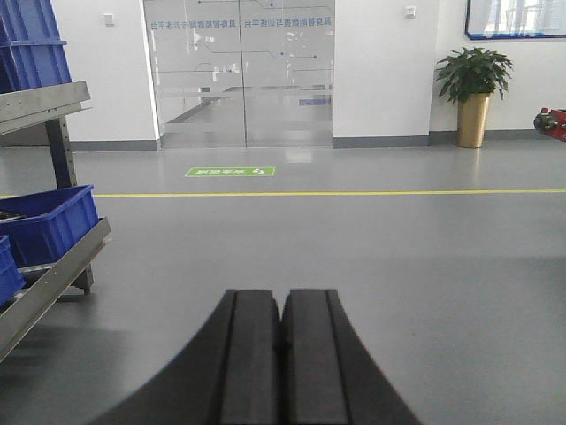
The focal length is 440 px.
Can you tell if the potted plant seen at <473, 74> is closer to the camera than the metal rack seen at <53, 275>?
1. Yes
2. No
2. No
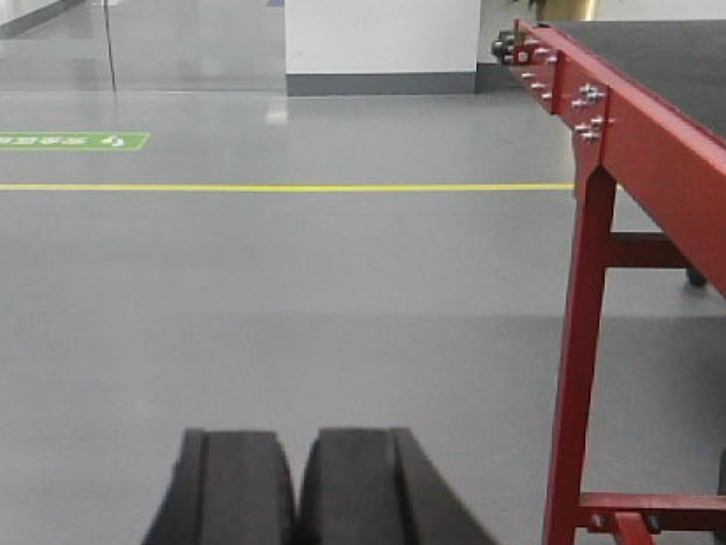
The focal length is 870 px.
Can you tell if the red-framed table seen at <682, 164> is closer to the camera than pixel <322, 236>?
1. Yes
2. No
1. Yes
